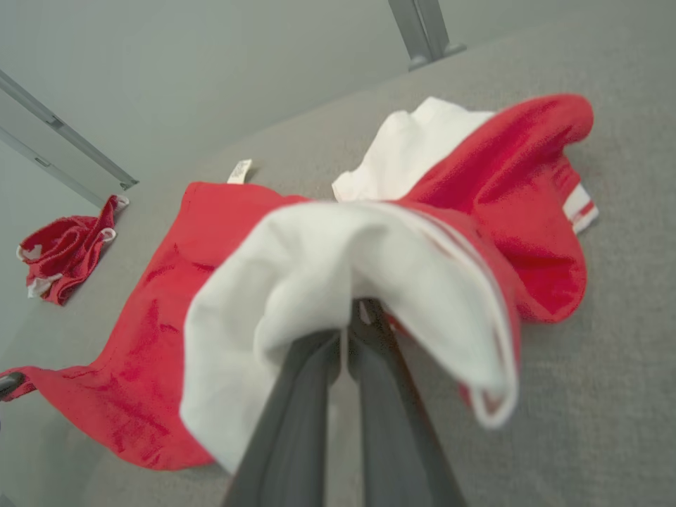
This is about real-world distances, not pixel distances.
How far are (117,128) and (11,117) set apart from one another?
0.261m

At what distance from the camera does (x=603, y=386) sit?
0.134m

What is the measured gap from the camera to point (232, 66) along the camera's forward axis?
67.1 centimetres

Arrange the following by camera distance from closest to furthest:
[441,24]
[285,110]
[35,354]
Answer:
[35,354] → [441,24] → [285,110]

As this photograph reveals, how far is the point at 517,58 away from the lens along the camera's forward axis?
25.9cm

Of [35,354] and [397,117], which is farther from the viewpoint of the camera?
[35,354]

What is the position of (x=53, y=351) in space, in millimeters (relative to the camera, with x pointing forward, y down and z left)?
(366, 108, 312)

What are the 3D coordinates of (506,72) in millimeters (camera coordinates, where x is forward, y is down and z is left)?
(252, -133, -124)

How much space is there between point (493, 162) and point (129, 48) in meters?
0.809

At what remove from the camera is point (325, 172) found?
291 mm

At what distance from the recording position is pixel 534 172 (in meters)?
0.159

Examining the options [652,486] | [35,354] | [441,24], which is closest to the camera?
[652,486]

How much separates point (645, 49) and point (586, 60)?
31 mm

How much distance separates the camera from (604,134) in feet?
0.611

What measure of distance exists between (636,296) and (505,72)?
188 millimetres

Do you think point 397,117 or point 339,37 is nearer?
point 397,117

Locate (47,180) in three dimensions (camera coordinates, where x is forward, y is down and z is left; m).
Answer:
(0.896, -0.197, 0.785)

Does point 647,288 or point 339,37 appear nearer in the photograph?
point 647,288

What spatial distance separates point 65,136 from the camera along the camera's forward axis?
2.971 ft

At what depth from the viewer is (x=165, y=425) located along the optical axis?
209mm

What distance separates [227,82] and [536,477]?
78.2 cm

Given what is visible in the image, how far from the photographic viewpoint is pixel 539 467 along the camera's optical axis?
0.434 feet

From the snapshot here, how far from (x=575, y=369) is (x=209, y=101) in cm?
81.5
